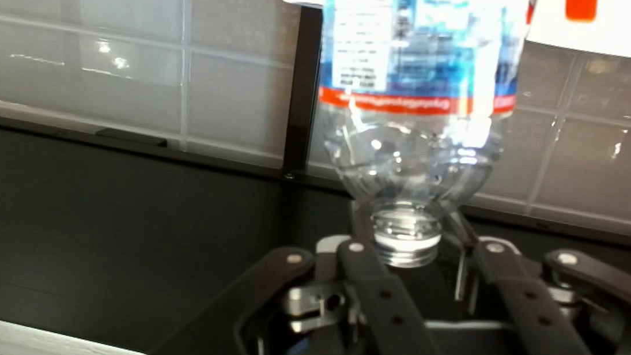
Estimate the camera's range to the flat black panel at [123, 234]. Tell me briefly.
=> 306 millimeters from the camera.
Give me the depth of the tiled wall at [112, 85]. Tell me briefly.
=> Depth: 493 millimeters.
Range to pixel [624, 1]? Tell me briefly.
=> Estimated at 242 millimeters.
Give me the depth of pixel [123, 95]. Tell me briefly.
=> Close to 495 millimeters.
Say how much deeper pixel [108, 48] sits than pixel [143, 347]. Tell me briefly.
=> Approximately 270 millimeters.
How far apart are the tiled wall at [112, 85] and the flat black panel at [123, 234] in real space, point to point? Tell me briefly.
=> Close to 256 millimeters.
